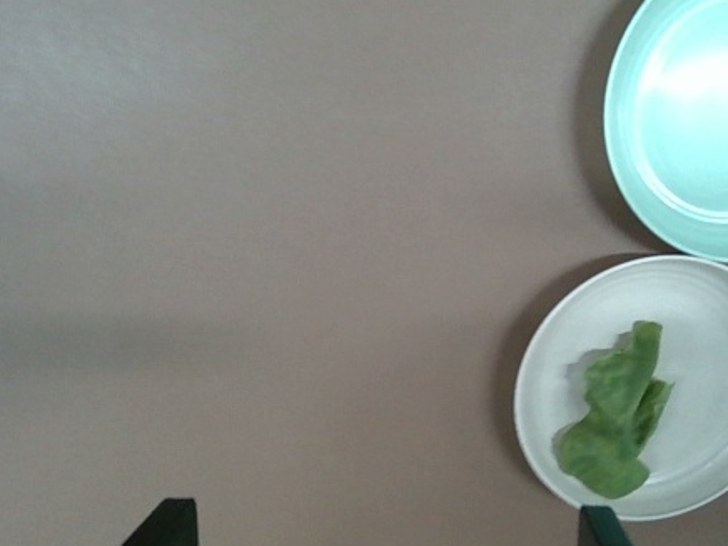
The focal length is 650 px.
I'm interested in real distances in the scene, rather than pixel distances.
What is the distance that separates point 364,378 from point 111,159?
216 mm

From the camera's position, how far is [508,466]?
47.0 cm

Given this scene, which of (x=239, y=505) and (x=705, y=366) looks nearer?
(x=705, y=366)

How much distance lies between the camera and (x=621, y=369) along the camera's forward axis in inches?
16.40

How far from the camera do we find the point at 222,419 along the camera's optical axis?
463 mm

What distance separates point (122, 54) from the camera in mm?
407

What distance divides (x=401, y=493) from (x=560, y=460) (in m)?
0.119

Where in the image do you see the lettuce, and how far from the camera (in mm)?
(616, 413), 411 mm

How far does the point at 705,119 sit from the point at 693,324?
14.1cm

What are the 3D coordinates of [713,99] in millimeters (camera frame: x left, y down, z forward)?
(-226, -112, 398)

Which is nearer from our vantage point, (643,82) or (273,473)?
(643,82)

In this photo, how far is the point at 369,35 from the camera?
40.3cm

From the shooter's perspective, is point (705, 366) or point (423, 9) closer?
point (423, 9)

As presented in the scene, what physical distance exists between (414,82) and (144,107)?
0.548ft

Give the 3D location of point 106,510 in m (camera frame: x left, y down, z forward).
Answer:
(0.185, 0.171, 0.480)

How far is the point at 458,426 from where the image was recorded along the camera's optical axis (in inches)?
18.20

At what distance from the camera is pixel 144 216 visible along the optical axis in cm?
43.0

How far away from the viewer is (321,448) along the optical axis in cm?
46.7
